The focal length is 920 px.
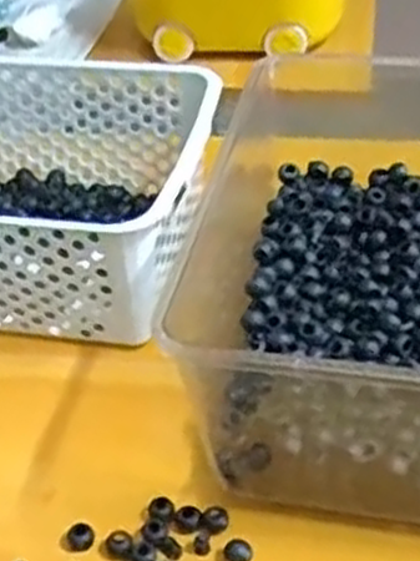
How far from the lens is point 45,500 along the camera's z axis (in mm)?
542

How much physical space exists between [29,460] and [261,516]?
15.1cm

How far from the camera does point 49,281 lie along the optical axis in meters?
0.604

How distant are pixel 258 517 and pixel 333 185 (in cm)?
25.7

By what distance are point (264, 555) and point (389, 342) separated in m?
0.158

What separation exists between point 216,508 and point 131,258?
16.5cm

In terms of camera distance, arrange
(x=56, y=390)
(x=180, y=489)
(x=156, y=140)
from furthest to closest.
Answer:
(x=156, y=140) > (x=56, y=390) > (x=180, y=489)

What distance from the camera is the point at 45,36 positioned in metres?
1.007

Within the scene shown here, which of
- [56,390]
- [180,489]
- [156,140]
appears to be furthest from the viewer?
[156,140]

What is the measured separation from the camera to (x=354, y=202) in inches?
25.75

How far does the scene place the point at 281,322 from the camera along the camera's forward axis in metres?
0.577

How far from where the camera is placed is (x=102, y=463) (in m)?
0.563

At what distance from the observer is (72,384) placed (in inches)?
24.27

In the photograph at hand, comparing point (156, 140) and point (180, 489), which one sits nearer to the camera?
point (180, 489)

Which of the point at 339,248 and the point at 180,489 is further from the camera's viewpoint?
the point at 339,248

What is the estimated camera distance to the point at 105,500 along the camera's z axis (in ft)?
1.777

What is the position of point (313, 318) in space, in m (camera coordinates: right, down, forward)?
(0.065, 0.024, 0.582)

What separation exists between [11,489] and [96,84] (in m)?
0.335

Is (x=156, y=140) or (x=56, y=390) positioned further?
(x=156, y=140)

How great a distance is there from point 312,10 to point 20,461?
0.556m

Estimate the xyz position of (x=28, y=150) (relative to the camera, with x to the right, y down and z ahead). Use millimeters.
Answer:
(-150, -106, 775)

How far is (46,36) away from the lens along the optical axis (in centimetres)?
100.7

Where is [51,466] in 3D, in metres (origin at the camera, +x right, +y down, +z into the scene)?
(-0.098, 0.115, 0.562)
